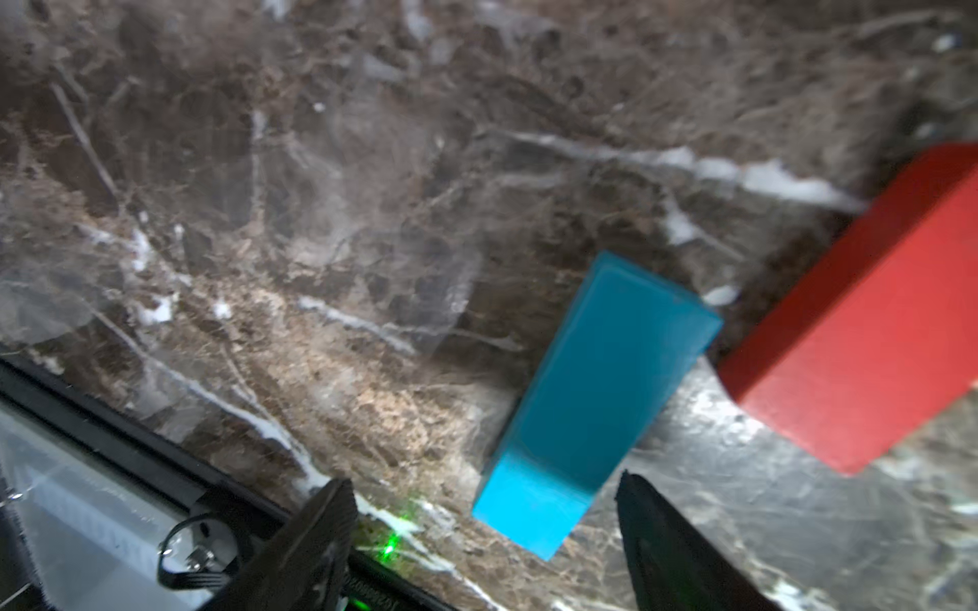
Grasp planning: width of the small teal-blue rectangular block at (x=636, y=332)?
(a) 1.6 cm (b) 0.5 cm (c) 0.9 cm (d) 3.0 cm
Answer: d
